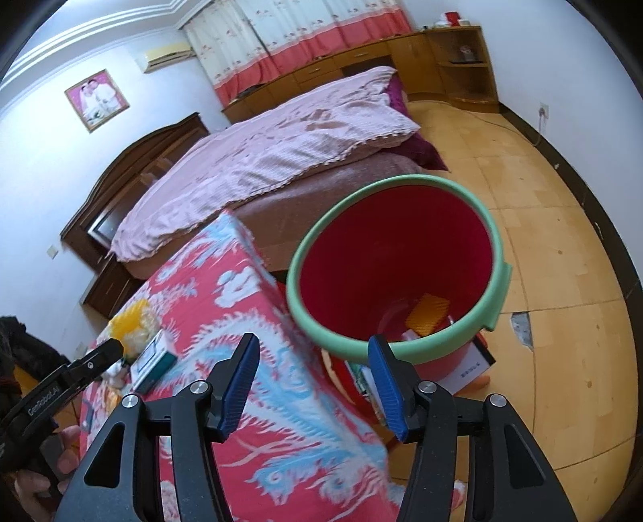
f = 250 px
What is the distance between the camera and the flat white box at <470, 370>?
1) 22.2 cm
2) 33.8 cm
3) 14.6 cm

2

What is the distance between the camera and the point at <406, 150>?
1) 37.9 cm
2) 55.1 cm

2

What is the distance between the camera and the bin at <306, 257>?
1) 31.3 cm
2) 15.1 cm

1

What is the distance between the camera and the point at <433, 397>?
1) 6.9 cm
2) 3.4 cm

1

